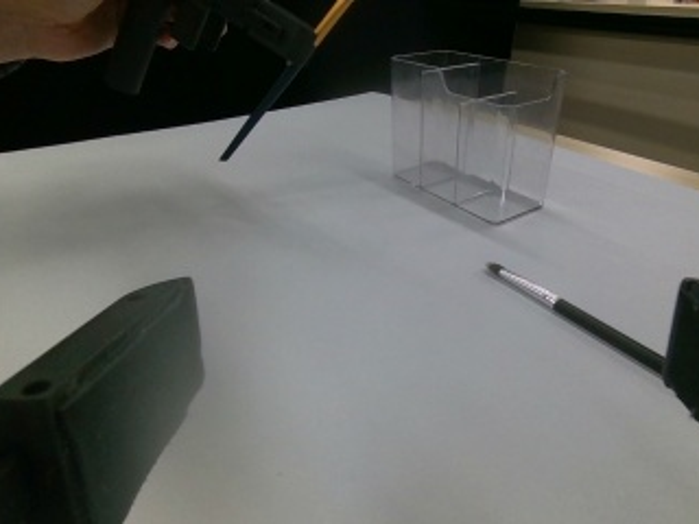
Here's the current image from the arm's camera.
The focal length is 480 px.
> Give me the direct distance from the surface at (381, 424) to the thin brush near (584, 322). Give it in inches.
4.7in.
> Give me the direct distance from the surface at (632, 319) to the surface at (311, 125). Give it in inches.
17.1in.
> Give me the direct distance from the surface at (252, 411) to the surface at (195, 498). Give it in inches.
1.6in.
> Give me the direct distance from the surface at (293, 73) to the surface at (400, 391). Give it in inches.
8.9in.
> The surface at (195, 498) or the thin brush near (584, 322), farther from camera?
The thin brush near (584, 322).
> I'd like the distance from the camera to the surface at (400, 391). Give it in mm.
211mm.
